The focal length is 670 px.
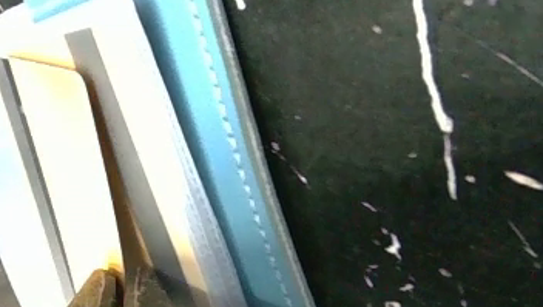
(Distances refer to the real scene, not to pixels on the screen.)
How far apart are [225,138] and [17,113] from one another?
0.071m

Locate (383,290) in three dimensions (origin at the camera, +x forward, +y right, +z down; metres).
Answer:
(0.115, 0.018, 0.023)

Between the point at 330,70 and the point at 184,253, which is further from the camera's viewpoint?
the point at 184,253

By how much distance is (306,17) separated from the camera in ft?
0.334

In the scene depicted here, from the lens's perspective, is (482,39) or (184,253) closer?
(482,39)

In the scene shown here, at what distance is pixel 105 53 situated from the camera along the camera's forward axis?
0.424ft

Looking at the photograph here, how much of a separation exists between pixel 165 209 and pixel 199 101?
0.088 ft

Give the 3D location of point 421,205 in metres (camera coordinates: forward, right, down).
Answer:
(0.102, 0.021, 0.008)

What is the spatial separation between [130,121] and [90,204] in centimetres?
2.9

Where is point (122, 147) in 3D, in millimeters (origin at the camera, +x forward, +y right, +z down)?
(136, -31, -1)

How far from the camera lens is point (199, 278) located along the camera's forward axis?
0.450 feet

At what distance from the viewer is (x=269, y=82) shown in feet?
0.369

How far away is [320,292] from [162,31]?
56 mm

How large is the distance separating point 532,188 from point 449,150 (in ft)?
0.037

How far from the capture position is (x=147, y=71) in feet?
0.399

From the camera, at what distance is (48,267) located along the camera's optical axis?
0.189 m

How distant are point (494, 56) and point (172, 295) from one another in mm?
88

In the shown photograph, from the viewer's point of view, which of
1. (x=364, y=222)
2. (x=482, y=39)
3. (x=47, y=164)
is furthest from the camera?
(x=47, y=164)

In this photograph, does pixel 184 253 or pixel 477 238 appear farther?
pixel 184 253

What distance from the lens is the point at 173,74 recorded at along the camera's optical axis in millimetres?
122

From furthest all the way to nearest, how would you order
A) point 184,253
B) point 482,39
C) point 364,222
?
1. point 184,253
2. point 364,222
3. point 482,39

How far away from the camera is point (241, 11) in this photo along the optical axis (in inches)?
4.32

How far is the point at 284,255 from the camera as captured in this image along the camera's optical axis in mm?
123
